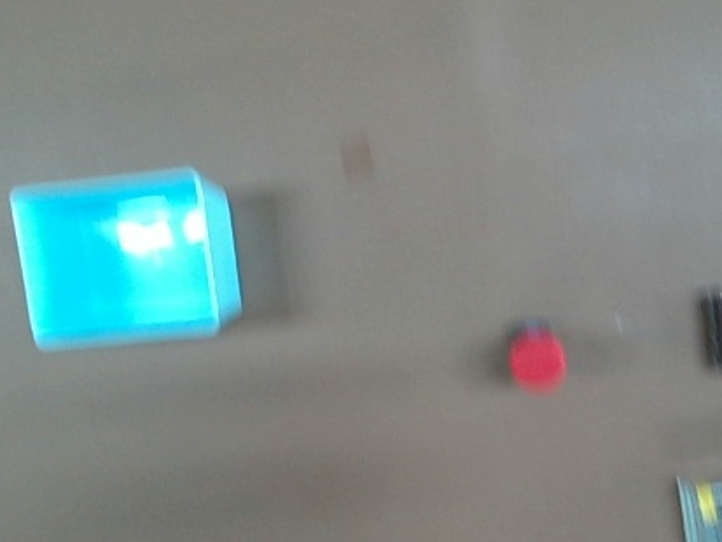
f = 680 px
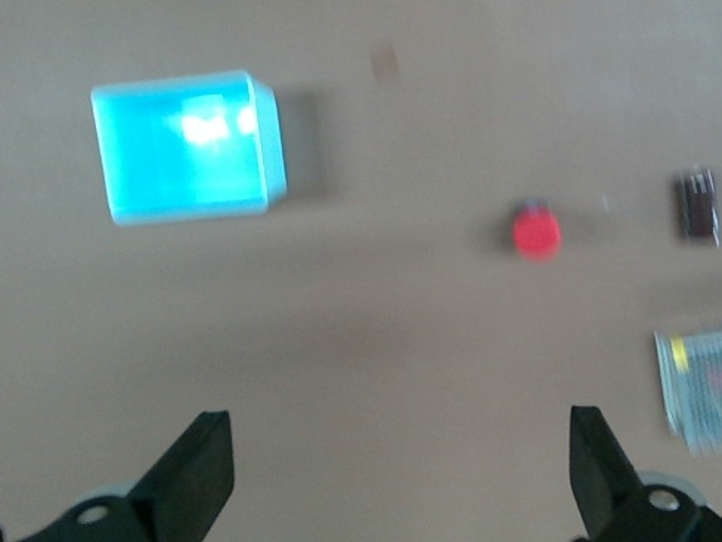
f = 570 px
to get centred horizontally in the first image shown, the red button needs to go left.
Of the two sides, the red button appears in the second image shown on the right.
